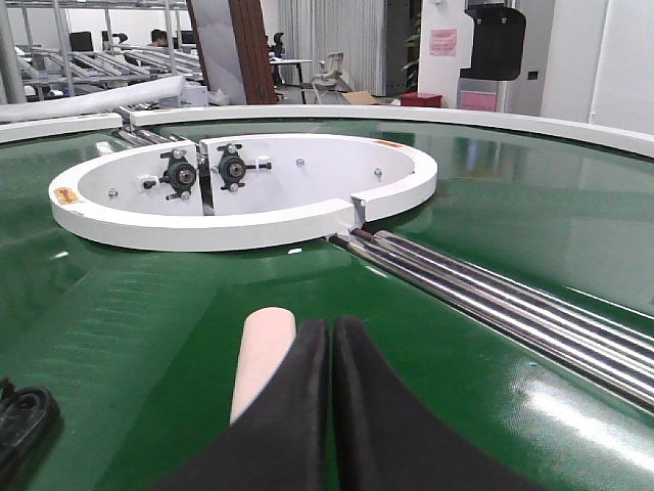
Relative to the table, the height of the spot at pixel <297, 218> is 1.5 in.
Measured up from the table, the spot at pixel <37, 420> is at 0.6 in.
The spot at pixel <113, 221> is 1.5 in above the table.
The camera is 9.9 in above the table.
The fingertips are 7.1 in off the table.
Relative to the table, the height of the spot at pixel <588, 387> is 0.0 in.
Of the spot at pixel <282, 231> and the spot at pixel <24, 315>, the spot at pixel <282, 231> is higher.
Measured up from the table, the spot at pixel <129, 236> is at 0.9 in.
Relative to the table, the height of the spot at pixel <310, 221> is 1.3 in.
